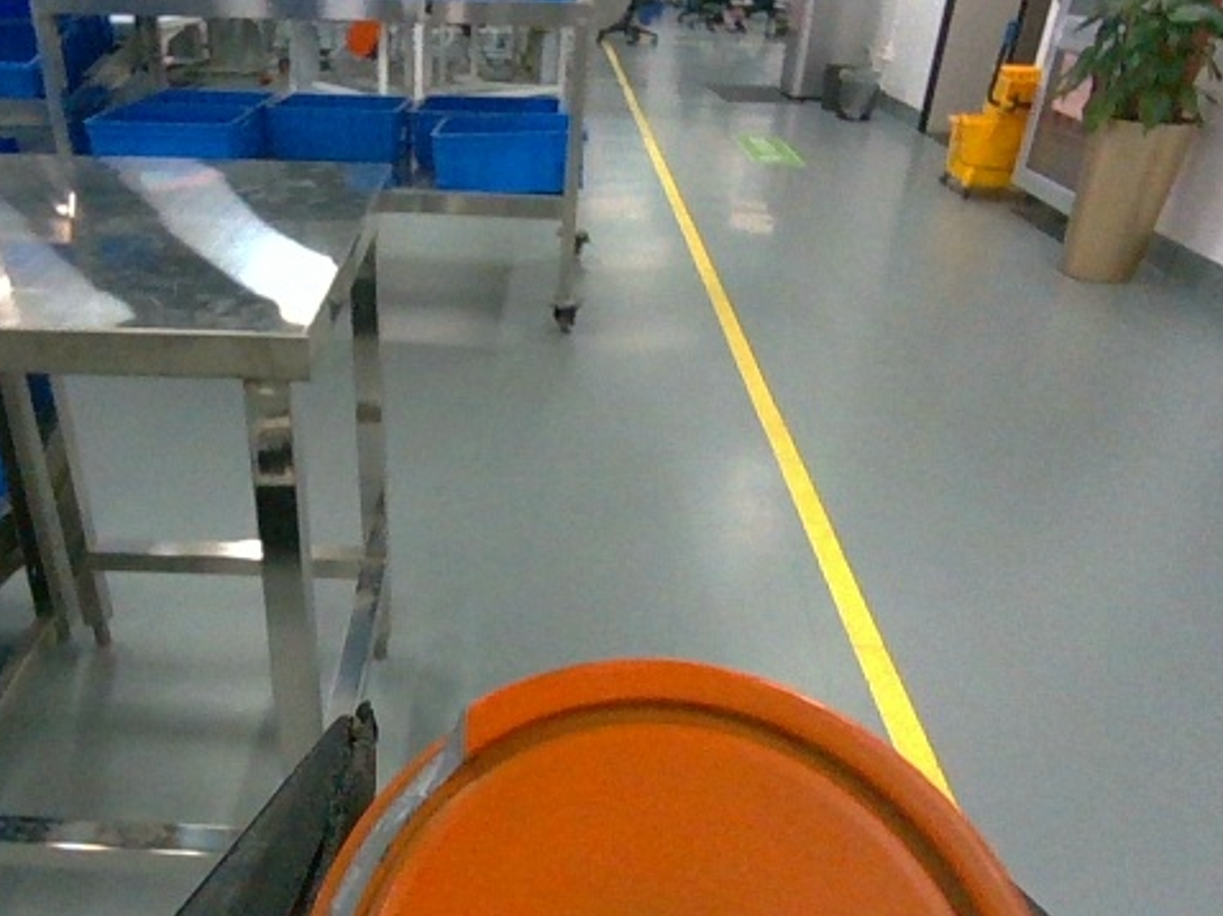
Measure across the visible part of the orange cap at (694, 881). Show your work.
Physical size ≈ 4.4 cm
Endpoints: (323, 881), (1011, 881)
Apparent size = 1011 - 323 = 688 px
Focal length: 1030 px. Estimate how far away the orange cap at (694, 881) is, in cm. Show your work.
Distance = focal length · physical size / apparent size = 1030 · 4.4 / 688 = 6.6 cm
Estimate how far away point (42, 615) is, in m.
1.653
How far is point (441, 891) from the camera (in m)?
0.067
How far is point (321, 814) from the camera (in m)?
0.071
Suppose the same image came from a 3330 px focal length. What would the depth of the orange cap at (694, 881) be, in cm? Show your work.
Distance = focal length · physical size / apparent size = 3330 · 4.4 / 688 = 21.3 cm
